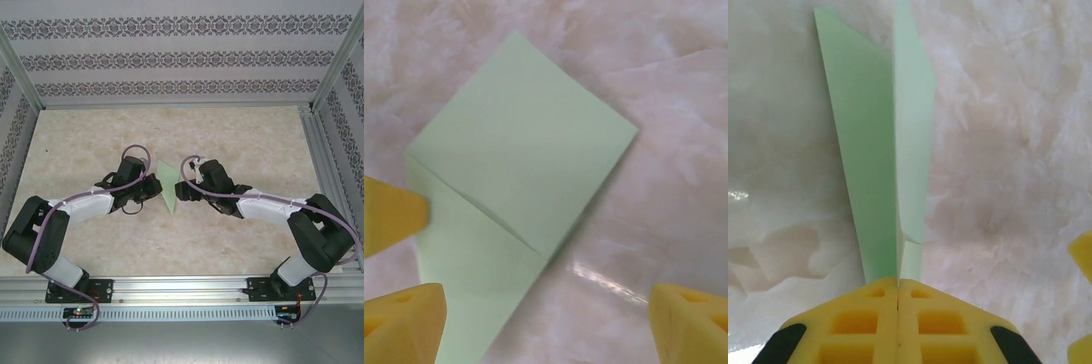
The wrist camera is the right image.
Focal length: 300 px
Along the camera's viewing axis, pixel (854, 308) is seven centimetres out.
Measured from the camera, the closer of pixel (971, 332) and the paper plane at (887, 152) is pixel (971, 332).
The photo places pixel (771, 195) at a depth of thirteen centimetres.
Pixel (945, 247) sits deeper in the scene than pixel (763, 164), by eight centimetres.
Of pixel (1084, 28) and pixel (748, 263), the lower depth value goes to pixel (748, 263).
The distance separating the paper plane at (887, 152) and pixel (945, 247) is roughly eight centimetres.
